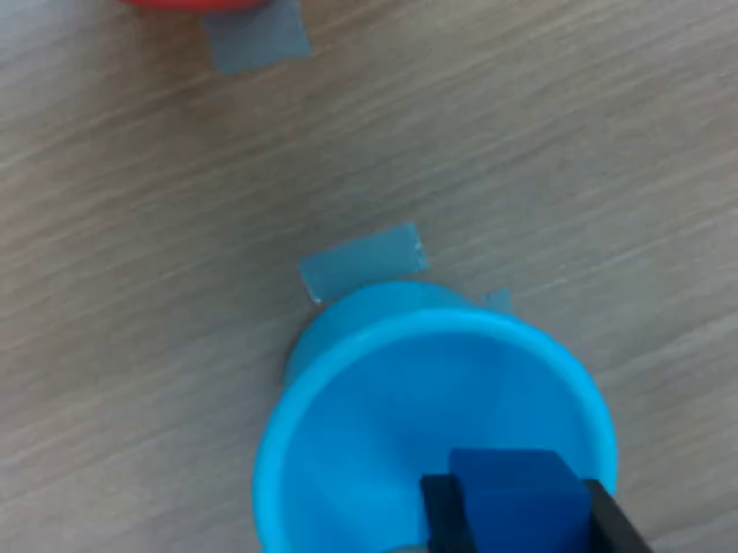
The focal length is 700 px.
Taking point (271, 490) as the reference, point (676, 304) is farther away by 3.3 in.
The depth of point (305, 332) is 9.8 in.
From the lens, point (265, 130) is about 9.3 in away.
The camera sees point (95, 290) at a depth of 9.5 in.
Point (386, 448) sits 10.3 in from the camera.
The distance between the camera and point (333, 419) comes out to 9.9 in.
